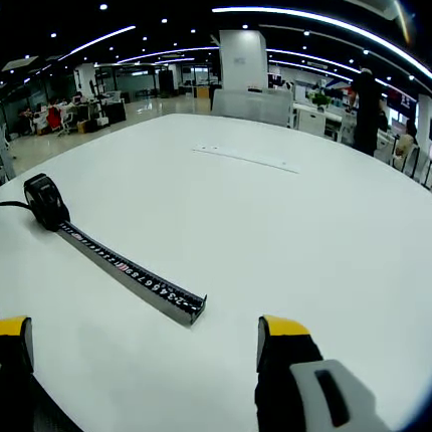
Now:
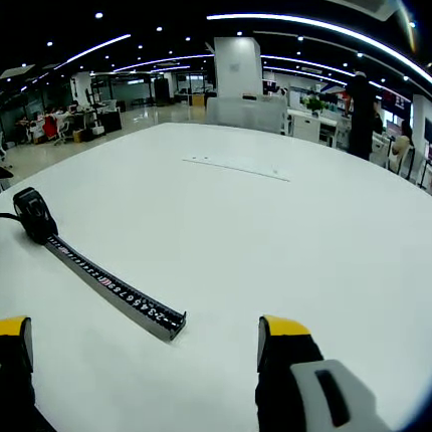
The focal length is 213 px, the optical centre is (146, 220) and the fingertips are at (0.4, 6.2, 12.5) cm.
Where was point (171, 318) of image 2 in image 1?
[191, 302]
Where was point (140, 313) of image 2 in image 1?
[159, 298]
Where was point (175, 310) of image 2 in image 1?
[195, 294]
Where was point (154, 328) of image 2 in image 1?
[173, 312]
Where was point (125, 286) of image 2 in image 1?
[143, 271]
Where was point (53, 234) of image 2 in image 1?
[65, 221]
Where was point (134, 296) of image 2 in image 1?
[152, 281]
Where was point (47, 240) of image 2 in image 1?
[59, 227]
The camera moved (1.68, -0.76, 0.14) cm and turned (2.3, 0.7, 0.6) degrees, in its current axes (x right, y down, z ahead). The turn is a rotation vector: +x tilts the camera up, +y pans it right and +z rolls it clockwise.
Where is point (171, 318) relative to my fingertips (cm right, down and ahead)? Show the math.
In image 1: (191, 302)
Lens distortion: small
Without the rotation = (191, 302) rotated by (-2.3, -0.7, -0.6) degrees = (190, 311)
Disparity in x = 190 - 171 = 19 px
Pixels from centre = 190 - 146 = 44 px
Depth = (focal length * move right - pixels from centre * move ahead) / disparity = (213 * 1.68 - 44 * 0.14) / 19 = (357.84 - 6.16) / 19 = 351.68 / 19 = 18.5 cm
Right of the camera ~ 2.4 cm
Down from the camera ~ 9.3 cm
Offset = (right, down, depth) - fingertips = (2.4, 9.3, 18.5) - (0.4, 6.2, 12.5) = (2.0, 3.1, 6.0) cm
Would the fingertips close on that exact spot? no
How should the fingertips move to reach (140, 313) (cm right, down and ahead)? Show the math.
In image 1: (159, 298)
Lens distortion: too large to triangulate
Depth ~ 19.5 cm
Right of the camera ~ -0.6 cm
Down from the camera ~ 9.2 cm
Offset = (right, down, depth) - fingertips = (-0.6, 9.2, 19.5) - (0.4, 6.2, 12.5) = (-1.0, 3.0, 7.0) cm
Would the fingertips close on that exact spot? no
